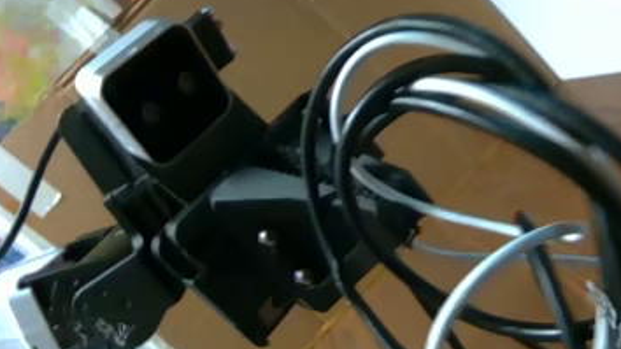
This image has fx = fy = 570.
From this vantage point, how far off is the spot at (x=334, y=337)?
about 94cm

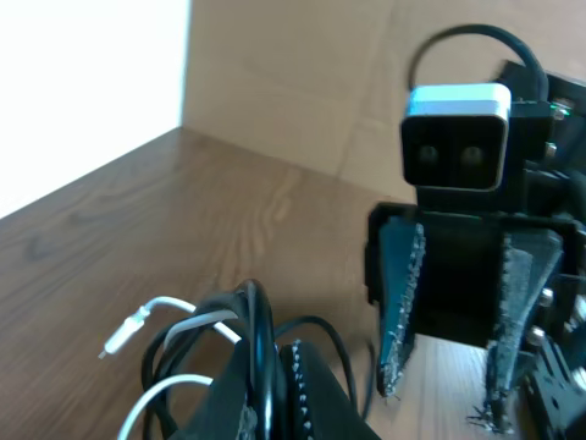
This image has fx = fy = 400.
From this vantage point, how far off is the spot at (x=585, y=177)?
about 25cm

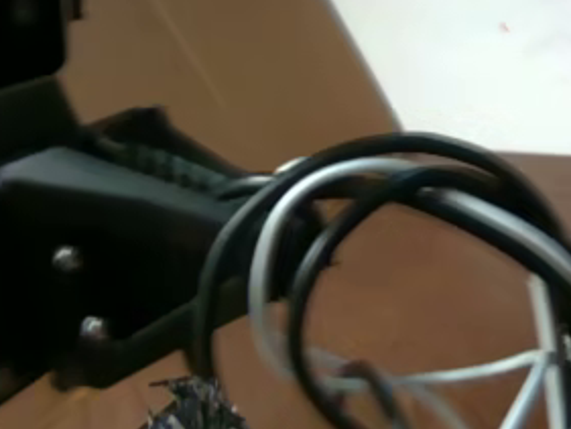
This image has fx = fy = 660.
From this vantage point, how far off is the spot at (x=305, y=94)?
about 99cm

